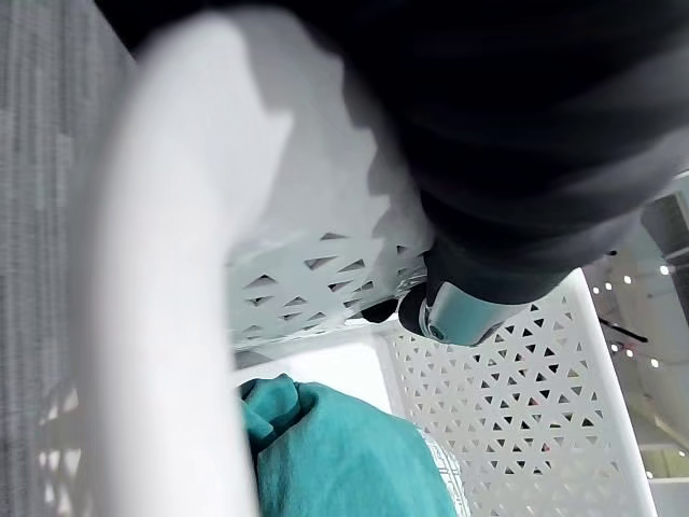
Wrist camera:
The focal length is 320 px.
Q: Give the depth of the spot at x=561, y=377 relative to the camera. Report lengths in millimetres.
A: Roughly 197 millimetres
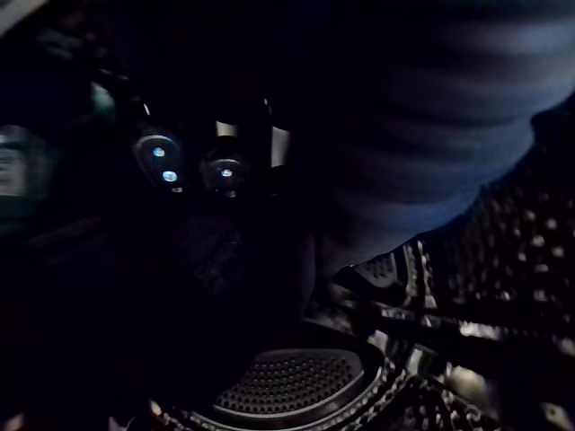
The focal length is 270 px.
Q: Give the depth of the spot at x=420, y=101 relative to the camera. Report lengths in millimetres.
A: Roughly 69 millimetres
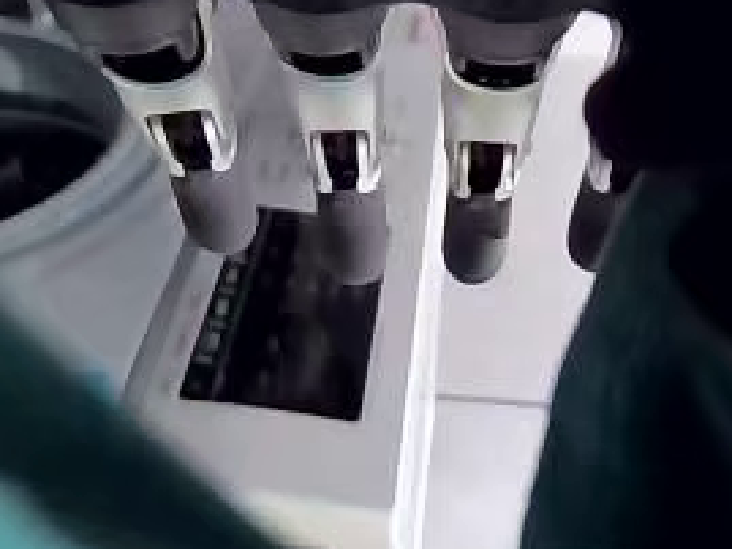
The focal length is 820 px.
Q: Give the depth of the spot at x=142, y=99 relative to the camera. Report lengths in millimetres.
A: Roughly 148 millimetres
